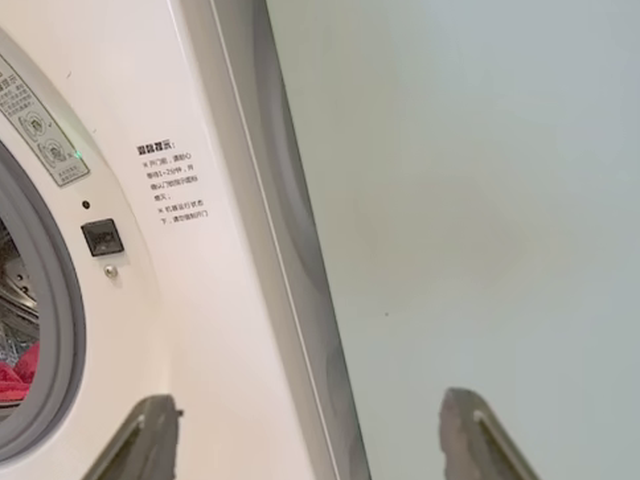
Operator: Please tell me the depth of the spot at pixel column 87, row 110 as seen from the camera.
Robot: It's about 35.6 cm away.
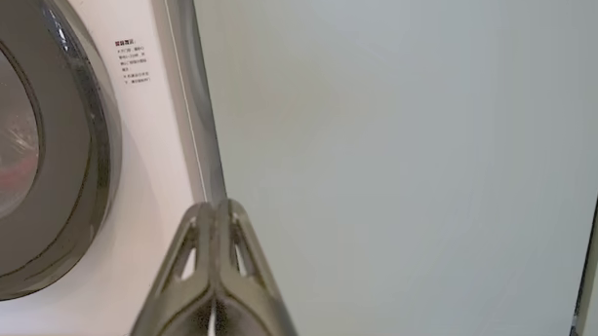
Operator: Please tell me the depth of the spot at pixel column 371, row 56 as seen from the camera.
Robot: It's about 49.3 cm away.
